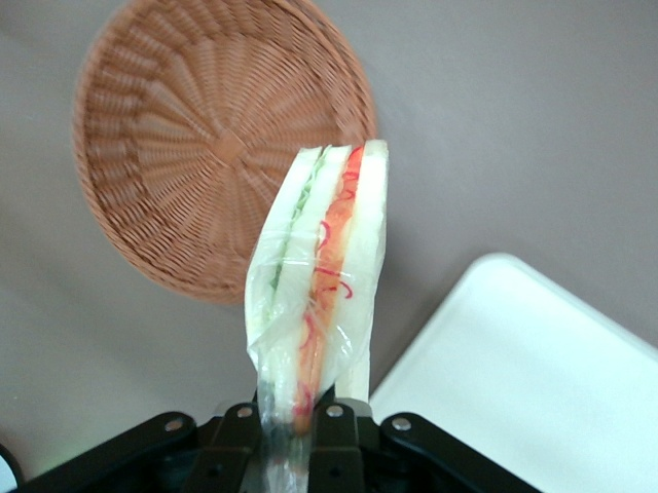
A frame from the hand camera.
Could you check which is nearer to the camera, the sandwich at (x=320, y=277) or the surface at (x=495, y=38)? the sandwich at (x=320, y=277)
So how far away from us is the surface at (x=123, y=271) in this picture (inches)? 18.1 inches
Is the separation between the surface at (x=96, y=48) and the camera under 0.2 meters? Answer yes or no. no
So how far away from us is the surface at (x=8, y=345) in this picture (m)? 0.503 meters
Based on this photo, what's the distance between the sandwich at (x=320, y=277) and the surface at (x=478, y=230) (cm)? 29.1 centimeters
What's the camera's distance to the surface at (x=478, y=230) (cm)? 39.1 centimeters
